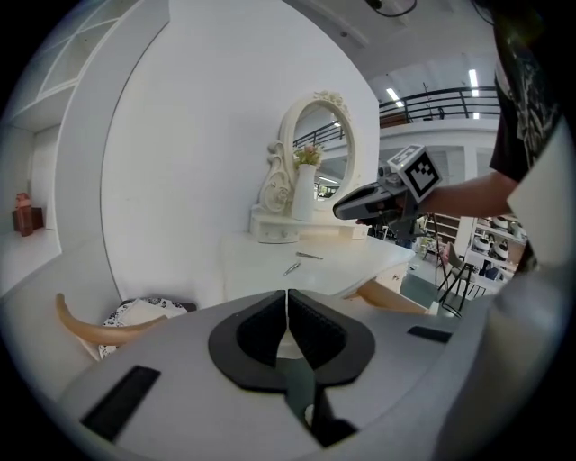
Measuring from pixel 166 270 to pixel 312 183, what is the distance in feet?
2.432

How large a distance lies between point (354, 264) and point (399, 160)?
335mm

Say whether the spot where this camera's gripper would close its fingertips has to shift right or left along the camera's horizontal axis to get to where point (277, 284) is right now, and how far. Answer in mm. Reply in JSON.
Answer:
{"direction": "left", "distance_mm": 27}

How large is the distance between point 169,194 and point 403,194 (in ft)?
2.241

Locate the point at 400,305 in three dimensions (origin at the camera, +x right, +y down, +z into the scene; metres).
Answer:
(0.361, 0.247, 0.323)

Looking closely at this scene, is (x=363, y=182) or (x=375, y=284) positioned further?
(x=363, y=182)

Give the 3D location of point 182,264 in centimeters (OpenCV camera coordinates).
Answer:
(-45.1, 15.5, 49.2)

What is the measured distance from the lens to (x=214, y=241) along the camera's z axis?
0.541 m

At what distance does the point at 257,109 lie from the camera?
1.576 feet

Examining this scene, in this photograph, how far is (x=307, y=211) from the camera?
1.861ft

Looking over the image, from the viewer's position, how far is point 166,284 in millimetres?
466

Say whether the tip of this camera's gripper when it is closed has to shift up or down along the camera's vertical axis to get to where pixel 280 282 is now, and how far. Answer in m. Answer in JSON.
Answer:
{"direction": "down", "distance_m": 0.061}

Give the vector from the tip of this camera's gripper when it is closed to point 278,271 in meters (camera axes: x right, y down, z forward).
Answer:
(-0.028, 0.051, 0.211)

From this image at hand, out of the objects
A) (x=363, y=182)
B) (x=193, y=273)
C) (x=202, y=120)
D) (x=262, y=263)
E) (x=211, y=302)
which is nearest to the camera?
(x=262, y=263)

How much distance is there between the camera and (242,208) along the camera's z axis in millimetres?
571

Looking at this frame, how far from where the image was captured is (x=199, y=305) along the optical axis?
21.69 inches

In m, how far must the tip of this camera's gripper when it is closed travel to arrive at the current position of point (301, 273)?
0.226

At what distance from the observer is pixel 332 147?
71.0 cm

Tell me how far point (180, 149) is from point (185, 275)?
523 millimetres

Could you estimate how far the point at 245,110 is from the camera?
46.1 centimetres

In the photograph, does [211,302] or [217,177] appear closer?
[217,177]

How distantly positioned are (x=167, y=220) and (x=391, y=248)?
3.617 feet

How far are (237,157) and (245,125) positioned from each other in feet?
0.481

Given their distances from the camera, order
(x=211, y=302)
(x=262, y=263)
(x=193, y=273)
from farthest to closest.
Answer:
(x=211, y=302) > (x=193, y=273) > (x=262, y=263)

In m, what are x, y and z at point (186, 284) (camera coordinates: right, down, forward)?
(-0.456, 0.259, 0.512)

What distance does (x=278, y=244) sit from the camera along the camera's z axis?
0.513 metres
